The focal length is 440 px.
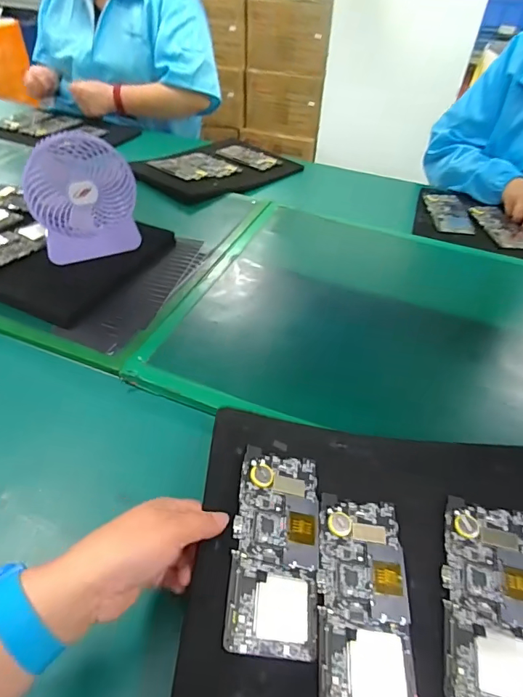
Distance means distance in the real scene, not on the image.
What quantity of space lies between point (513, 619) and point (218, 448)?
274mm

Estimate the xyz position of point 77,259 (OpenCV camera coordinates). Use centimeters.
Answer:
(-27.1, -13.1, 64.5)

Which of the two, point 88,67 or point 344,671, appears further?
point 88,67

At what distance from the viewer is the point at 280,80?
1.439 meters

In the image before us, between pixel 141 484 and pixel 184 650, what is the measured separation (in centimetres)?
47.6

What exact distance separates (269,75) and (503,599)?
61.38 inches

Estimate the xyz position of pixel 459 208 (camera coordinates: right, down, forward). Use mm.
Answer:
(396, -280, 875)

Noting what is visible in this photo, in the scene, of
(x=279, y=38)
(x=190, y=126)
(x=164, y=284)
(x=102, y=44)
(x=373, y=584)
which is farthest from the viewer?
(x=279, y=38)

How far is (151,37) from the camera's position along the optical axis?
105.4 centimetres

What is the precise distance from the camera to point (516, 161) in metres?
0.914

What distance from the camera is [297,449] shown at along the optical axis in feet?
1.417

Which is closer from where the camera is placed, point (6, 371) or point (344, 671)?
point (344, 671)

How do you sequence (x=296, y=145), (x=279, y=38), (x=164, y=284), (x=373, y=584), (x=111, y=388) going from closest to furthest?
1. (x=373, y=584)
2. (x=164, y=284)
3. (x=111, y=388)
4. (x=279, y=38)
5. (x=296, y=145)

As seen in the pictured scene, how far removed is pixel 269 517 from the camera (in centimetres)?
37.4

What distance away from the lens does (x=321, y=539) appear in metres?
0.376

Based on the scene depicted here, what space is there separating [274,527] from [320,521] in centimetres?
4.4

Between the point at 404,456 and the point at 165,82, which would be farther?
the point at 165,82

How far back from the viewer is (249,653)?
0.313 metres

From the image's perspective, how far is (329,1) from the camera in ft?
4.153

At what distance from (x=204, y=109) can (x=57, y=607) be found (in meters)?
1.166

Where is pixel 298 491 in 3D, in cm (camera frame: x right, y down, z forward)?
(3.4, 12.9, 39.5)

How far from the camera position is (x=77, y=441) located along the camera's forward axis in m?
0.741

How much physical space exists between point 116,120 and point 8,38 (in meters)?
0.972
